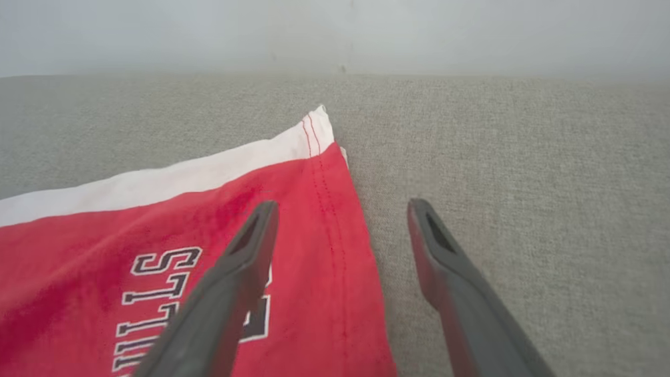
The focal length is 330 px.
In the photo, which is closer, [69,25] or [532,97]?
[532,97]

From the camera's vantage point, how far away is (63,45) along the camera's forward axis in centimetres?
54.7

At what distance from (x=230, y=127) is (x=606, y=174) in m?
0.228

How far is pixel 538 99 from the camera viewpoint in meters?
0.195

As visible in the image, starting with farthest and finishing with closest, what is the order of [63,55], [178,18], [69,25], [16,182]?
[63,55], [69,25], [178,18], [16,182]

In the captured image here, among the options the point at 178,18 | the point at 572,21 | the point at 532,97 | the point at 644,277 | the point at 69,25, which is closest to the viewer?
the point at 644,277

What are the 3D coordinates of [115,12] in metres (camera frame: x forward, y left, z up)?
(0.467, 0.301, 0.242)

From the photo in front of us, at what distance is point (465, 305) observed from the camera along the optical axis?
70 millimetres

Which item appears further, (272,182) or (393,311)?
(272,182)

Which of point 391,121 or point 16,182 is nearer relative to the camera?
point 391,121

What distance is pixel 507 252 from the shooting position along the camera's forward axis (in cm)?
13.5

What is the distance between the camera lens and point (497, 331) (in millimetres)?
63

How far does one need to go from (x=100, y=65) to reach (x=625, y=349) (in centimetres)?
71.2

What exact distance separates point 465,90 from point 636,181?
11.0 centimetres

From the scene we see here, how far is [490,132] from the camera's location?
18.3 cm

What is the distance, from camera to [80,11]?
481mm

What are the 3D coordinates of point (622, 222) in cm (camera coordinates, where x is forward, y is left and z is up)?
(13.2, -12.5, -1.5)

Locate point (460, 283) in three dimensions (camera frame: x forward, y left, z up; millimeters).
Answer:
(75, -30, -22)

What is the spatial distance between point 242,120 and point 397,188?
0.134 meters

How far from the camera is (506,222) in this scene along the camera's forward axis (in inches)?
5.65

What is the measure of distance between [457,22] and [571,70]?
0.444 ft

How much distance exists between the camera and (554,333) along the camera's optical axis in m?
0.111

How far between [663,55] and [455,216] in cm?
34.3
